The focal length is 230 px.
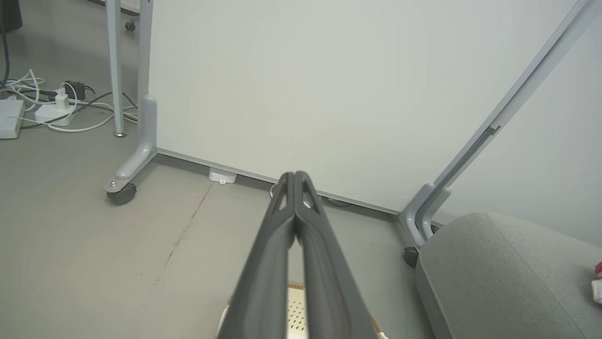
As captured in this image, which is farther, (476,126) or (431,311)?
(476,126)

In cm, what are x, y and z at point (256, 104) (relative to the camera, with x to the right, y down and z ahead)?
(-12.9, -16.4, 65.7)

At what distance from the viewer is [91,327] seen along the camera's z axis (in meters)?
0.392

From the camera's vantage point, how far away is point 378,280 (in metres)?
0.709

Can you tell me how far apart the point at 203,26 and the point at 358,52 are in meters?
0.388

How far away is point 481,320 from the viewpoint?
44.9cm

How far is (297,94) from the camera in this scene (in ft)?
2.108

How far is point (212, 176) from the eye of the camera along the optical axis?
800 millimetres

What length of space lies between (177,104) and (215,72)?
155 millimetres

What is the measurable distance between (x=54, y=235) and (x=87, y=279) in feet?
0.489

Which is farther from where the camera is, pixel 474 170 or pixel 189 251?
pixel 474 170

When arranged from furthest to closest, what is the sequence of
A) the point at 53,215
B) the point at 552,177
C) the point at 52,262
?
the point at 552,177
the point at 53,215
the point at 52,262

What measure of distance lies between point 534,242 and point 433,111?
401 millimetres

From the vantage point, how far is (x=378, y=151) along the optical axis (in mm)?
751

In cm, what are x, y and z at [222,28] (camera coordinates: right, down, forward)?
(-19.2, -32.4, 55.0)

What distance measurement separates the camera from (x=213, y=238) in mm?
628

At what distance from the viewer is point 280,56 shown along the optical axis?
588 millimetres

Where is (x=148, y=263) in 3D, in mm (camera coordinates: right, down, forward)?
(-355, 235, 518)

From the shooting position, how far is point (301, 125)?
0.695m

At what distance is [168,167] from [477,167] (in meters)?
1.077

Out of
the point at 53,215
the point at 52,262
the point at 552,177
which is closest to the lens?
the point at 52,262

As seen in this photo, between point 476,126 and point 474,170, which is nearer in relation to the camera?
point 476,126

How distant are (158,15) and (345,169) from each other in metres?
0.669
